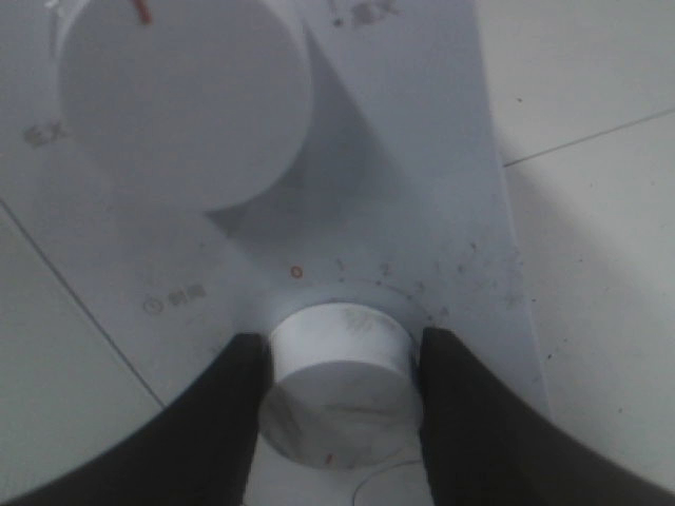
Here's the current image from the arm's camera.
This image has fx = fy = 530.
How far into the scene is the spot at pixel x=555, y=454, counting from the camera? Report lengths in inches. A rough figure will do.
3 inches
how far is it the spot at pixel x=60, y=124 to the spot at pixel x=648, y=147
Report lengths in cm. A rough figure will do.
37 centimetres
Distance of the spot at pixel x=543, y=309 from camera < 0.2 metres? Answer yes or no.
no
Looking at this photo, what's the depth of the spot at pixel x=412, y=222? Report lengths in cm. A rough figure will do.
11 centimetres
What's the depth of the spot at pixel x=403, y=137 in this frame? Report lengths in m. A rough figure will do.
0.10 metres
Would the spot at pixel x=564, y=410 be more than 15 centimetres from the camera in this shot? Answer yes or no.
yes
